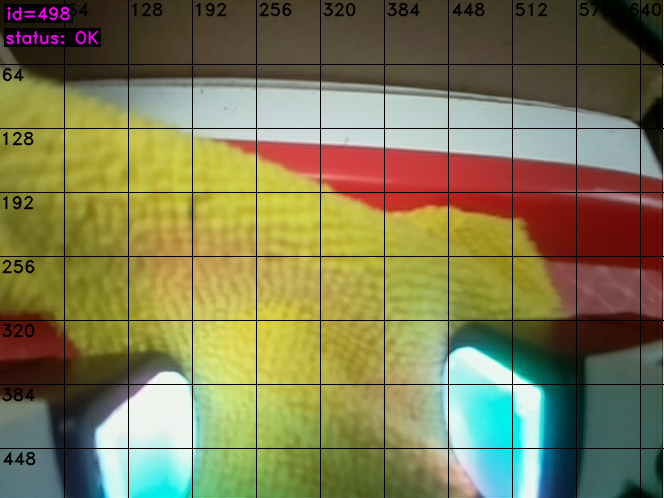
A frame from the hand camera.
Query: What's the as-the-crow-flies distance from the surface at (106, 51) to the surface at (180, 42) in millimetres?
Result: 27 mm
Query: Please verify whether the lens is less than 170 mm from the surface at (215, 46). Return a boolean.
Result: true
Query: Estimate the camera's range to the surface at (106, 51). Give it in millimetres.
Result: 108 mm
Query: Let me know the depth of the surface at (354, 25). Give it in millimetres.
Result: 104 mm
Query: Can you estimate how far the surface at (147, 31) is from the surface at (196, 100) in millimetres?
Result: 25 mm
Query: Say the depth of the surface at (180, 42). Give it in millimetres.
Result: 107 mm
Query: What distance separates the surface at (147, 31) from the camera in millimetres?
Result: 104 mm
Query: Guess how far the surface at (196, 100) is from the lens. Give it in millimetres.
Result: 117 mm
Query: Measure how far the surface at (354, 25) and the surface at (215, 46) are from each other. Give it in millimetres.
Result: 45 mm
